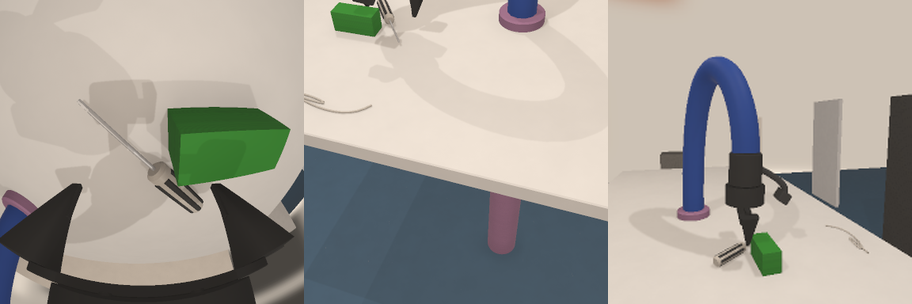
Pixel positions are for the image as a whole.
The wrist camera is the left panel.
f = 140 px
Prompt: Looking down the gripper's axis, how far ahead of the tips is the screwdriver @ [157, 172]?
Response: 0.7 in.

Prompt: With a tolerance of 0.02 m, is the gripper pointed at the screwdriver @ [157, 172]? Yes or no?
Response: yes

